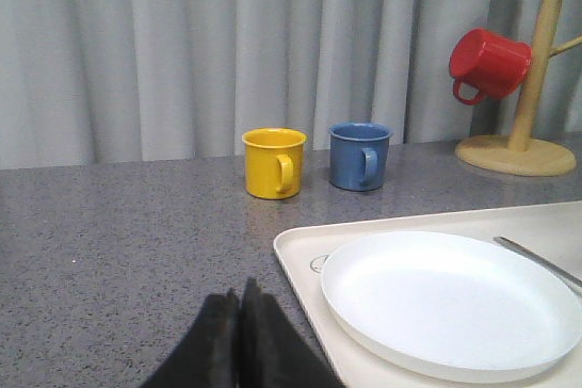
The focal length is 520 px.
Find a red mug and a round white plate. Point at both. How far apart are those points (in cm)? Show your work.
Red mug: at (491, 63), depth ≈ 65.7 cm
Round white plate: at (449, 306), depth ≈ 41.9 cm
Offset in the image plane ≈ 29.9 cm
Depth offset = 65.7 − 41.9 = 23.8 cm
Total distance = √(offset in the image plane² + depth offset²) = √(29.9² + 23.8²) = 38.2 cm
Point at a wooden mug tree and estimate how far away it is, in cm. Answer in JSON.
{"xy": [515, 154], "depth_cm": 73.6}
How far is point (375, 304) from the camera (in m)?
0.42
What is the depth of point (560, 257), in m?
0.49
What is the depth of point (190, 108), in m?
0.76
